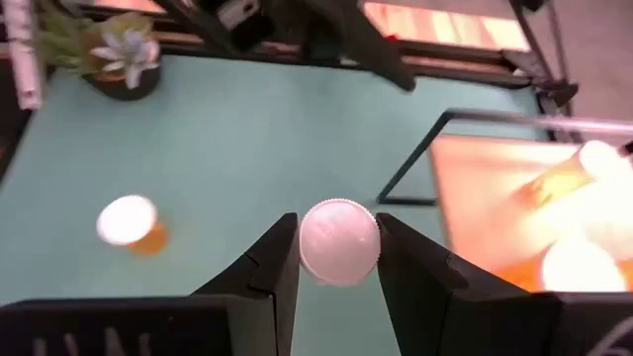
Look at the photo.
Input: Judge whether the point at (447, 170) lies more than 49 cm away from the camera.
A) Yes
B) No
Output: B)
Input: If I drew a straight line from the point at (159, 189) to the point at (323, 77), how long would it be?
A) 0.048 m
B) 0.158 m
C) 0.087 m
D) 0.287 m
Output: D)
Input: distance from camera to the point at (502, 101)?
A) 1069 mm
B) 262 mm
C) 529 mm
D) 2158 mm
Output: C)
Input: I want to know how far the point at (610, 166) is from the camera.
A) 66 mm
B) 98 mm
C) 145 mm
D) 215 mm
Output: D)
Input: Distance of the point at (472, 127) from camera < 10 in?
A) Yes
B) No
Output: B)
